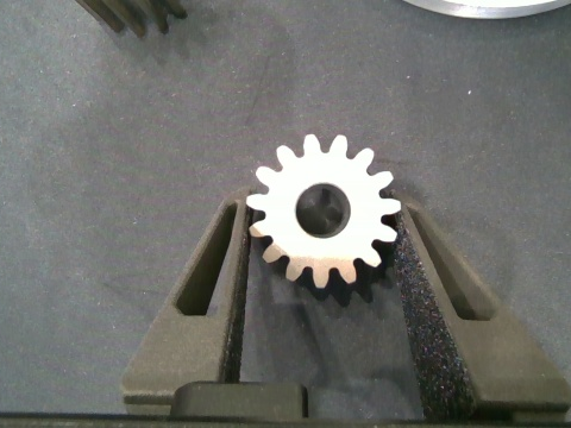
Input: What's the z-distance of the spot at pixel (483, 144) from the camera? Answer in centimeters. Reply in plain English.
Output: The spot at pixel (483, 144) is at a depth of 13.0 centimeters.
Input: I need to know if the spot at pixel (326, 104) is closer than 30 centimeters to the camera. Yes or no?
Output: Yes
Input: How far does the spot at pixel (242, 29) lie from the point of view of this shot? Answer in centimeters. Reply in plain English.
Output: From the viewpoint of this photo, the spot at pixel (242, 29) is 13.3 centimeters away.
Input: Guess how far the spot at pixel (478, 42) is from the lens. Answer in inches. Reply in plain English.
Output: The spot at pixel (478, 42) appears at a camera distance of 5.1 inches.
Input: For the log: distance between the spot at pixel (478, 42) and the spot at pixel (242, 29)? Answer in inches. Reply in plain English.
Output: The 3D distance between the spot at pixel (478, 42) and the spot at pixel (242, 29) comes to 3.2 inches.
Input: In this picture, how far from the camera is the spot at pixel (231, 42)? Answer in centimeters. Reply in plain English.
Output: The depth of the spot at pixel (231, 42) is 13.3 centimeters.
